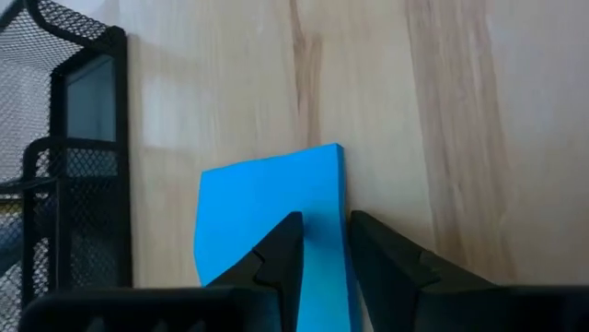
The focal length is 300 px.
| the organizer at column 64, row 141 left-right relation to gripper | left |
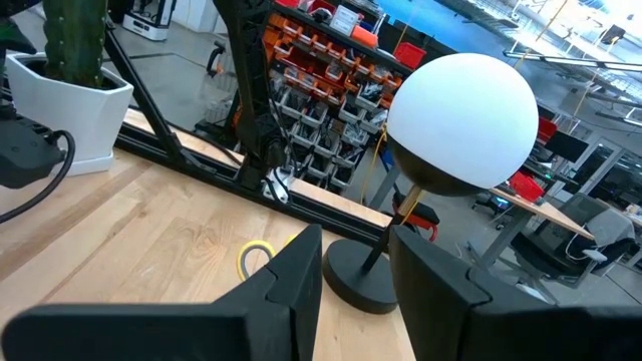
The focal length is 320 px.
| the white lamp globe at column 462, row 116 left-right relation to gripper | right |
